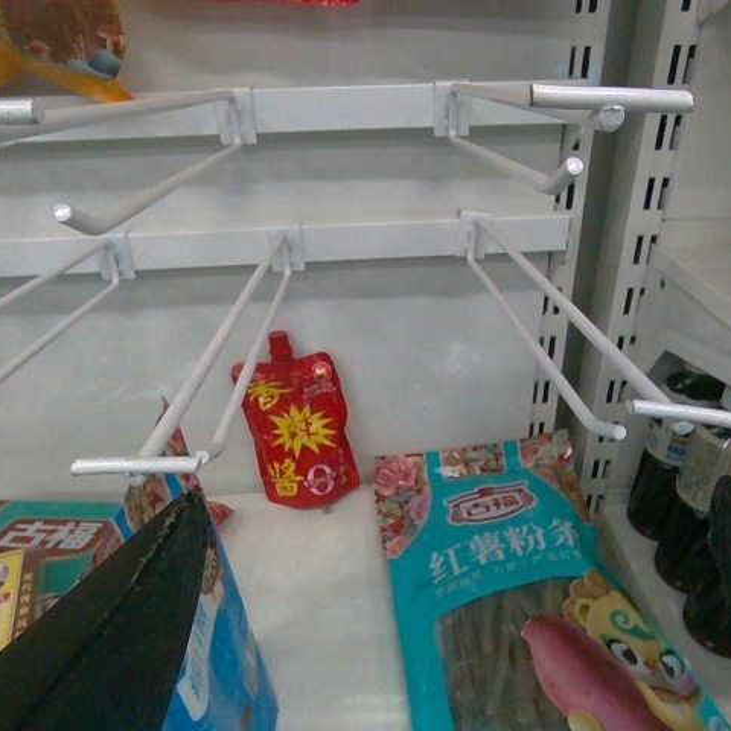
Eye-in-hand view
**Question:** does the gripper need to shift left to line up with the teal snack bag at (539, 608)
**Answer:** no

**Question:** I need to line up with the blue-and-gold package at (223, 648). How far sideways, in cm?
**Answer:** left by 11.1 centimeters

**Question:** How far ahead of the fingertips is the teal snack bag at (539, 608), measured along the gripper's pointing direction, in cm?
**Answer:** 21.4 centimeters

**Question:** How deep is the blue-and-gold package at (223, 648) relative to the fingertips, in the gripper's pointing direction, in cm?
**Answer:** 15.4 centimeters

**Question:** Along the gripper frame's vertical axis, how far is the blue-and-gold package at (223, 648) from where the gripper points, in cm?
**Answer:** down by 24.6 centimeters

